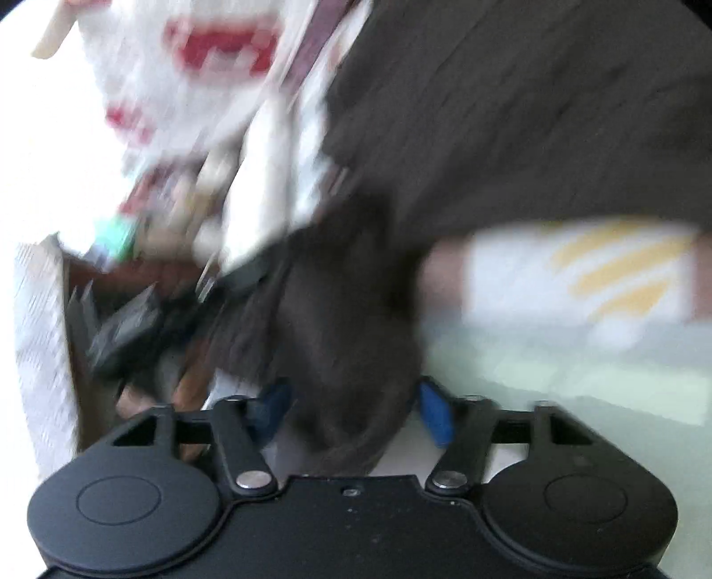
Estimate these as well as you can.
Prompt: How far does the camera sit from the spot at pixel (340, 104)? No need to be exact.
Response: That's 34 cm.

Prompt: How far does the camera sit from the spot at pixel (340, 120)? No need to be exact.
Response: That's 33 cm.

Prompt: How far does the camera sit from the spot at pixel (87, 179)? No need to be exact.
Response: That's 103 cm.

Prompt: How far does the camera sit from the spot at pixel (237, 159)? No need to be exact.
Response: That's 84 cm.

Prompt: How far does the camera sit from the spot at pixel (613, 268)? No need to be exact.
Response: That's 11 cm.

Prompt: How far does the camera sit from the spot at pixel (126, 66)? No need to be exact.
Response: That's 48 cm.

